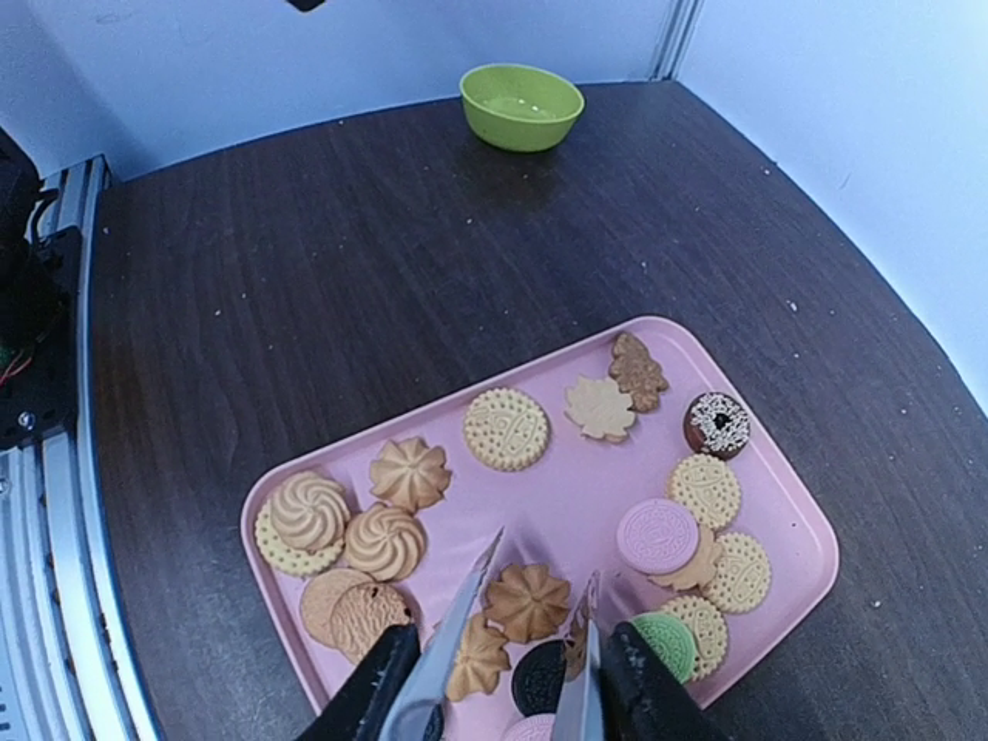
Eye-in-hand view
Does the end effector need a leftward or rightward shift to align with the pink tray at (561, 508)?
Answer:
Should be right.
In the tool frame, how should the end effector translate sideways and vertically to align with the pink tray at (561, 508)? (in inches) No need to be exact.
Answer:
Move 1 inch right and 4 inches down.
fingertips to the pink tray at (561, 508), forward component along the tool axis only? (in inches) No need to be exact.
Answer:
The pink tray at (561, 508): 6 inches.
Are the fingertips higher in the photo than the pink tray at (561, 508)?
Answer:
No.
